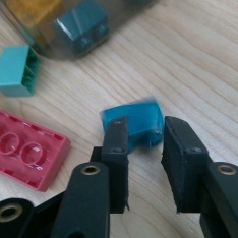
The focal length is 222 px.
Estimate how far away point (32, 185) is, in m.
0.114
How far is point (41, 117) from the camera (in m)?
0.143
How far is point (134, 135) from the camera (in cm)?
10.3
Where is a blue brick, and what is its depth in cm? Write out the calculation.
Location: (136, 122)
Opposite edges: (129, 104), (138, 146)
Size in the image = √((138 − 129)² + (146 − 104)²) = 43 px
Physical size ≈ 2.2 cm
Distance = focal length × physical size / size in the image = 222 × 2.2 / 43 = 11.4 cm
